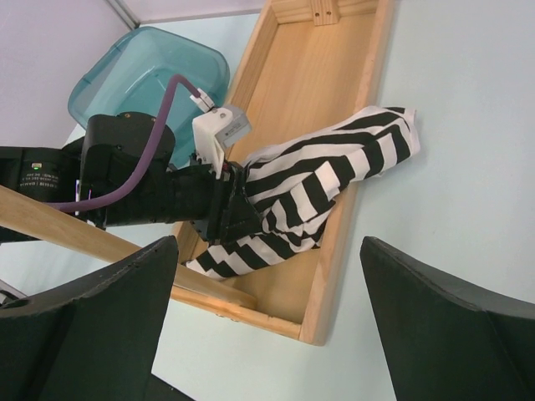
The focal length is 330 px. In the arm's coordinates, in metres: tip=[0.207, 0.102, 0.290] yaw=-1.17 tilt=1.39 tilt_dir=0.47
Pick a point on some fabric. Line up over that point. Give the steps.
Fabric: pixel (296, 179)
Going straight down, the gripper lands at: (358, 322)
Gap right in the image ≈ -0.039 m
Gap up in the image ≈ 0.147 m
Image right, in the arm's axes = (cos(yaw), sin(yaw)) = (cos(-1.17), sin(-1.17)) = (0.390, -0.921)
Image up, in the arm's axes = (-sin(yaw), cos(yaw)) = (0.921, 0.390)
Move = gap right * image right + gap up * image up = -0.039 * (0.390, -0.921) + 0.147 * (0.921, 0.390) = (0.120, 0.093) m
New position = tip + move = (0.207, 0.102) + (0.120, 0.093) = (0.327, 0.195) m
Distance to move = sqrt(0.120^2 + 0.093^2) = 0.152 m
Lined up to begin with (within 0.02 m)? 0.152 >= 0.02, so no
